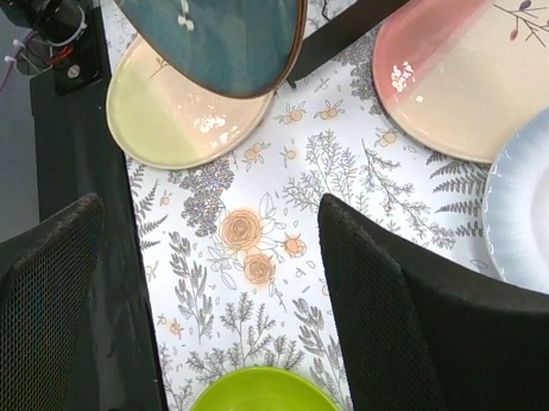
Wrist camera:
How far is the glossy plate at (538, 193) displaced sideways from the gripper fingers? Give it in meters.
Answer:
right by 0.243 m
Give the along-axis distance from the fingertip plane to the glossy plate at (538, 193). Give it in meters.
Answer:
approx. 0.114 m
